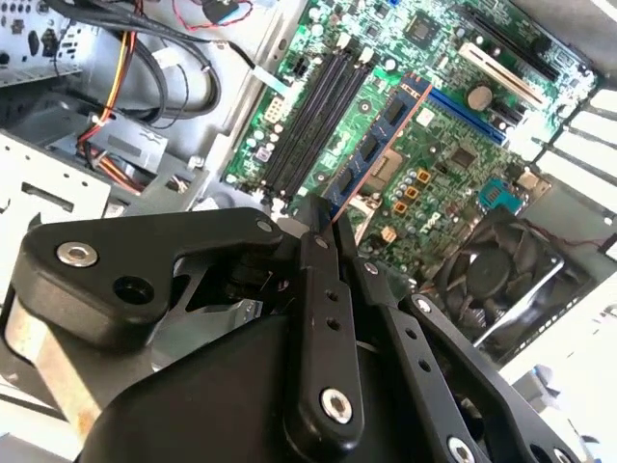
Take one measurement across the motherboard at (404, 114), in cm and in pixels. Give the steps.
True size ≈ 25.1 cm
Edge pixels: (285, 55), (548, 186)
Apparent size = √((548 − 285)² + (186 − 55)²) = 294 px
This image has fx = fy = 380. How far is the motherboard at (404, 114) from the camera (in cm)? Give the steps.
Depth = focal length × true size / apparent size = 380 × 25.1 / 294 = 32.4 cm
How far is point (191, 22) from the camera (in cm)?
30.2
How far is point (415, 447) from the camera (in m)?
0.07
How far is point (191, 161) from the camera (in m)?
0.34
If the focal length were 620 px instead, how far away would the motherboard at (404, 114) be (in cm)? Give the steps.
Depth = focal length × true size / apparent size = 620 × 25.1 / 294 = 52.9 cm
